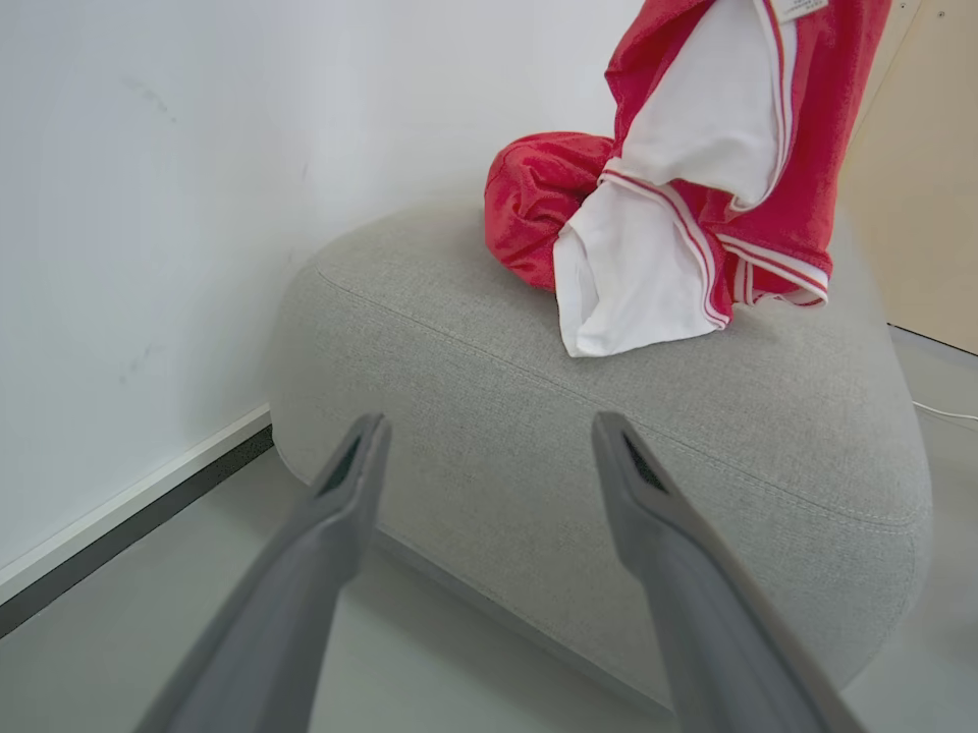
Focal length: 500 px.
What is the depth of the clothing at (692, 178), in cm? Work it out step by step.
Actual size ~ 22.6 cm
Endpoints: (489, 178), (836, 178)
Apparent size = 836 - 489 = 347 px
Depth = focal length * actual size / apparent size = 500 * 22.6 / 347 = 32.6 cm
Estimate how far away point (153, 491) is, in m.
0.53
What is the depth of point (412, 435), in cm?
39.7
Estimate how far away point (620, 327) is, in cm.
35.4
